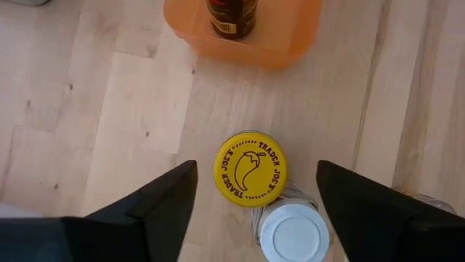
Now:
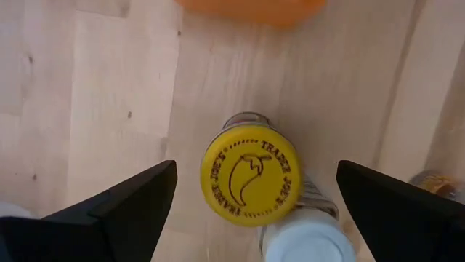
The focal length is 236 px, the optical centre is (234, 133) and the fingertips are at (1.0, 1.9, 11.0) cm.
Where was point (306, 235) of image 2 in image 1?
[291, 214]
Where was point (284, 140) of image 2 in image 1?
[275, 142]
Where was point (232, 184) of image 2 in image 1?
[236, 173]
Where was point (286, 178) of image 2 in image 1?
[276, 170]
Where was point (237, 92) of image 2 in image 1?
[238, 117]
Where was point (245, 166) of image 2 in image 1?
[247, 160]
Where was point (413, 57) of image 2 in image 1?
[375, 94]
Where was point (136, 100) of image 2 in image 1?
[154, 122]
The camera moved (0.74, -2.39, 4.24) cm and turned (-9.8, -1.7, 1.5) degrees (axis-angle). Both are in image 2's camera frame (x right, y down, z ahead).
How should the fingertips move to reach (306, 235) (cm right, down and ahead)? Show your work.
In image 1: (291, 214)
Lens distortion: small
Without the rotation = (291, 214) rotated by (9.8, 1.7, -1.5) degrees = (297, 170)
Disparity in y = 170 - 235 = -65 px
Pixels from centre = 170 - 133 = 37 px
Depth = (focal length · move down - pixels from centre · move ahead) / disparity = (236 · (-2.39) - 37 · 4.24) / (-65) = (-564.04 - 156.88) / (-65) = -720.92 / (-65) = 11.1 cm
Right of the camera = (x - centre x) · depth / focal length = (306 - 234) · 11.1 / 236 = 3.4 cm
Down from the camera = (y - centre y) · depth / focal length = (235 - 133) · 11.1 / 236 = 4.8 cm
Offset = (right, down, depth) - fingertips = (3.4, 4.8, 11.1) - (1.0, 1.9, 11.0) = (2.4, 2.9, 0.1) cm
Between the fingers? no
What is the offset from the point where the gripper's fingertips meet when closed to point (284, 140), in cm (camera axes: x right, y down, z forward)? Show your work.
In image 1: (275, 142)
Lens distortion: small
Without the rotation = (275, 142) rotated by (9.8, 1.7, -1.5) degrees = (282, 100)
Disparity in y = 100 - 140 = -40 px
Pixels from centre = 100 - 133 = -33 px
Depth = (focal length · move down - pixels from centre · move ahead) / disparity = (236 · (-2.39) - (-33) · 4.24) / (-40) = (-564.04 - (-139.92)) / (-40) = -424.12 / (-40) = 10.6 cm
Right of the camera = (x - centre x) · depth / focal length = (284 - 234) · 10.6 / 236 = 2.2 cm
Down from the camera = (y - centre y) · depth / focal length = (140 - 133) · 10.6 / 236 = 0.3 cm
Offset = (right, down, depth) - fingertips = (2.2, 0.3, 10.6) - (1.0, 1.9, 11.0) = (1.2, -1.6, -0.4) cm
Between the fingers? maybe
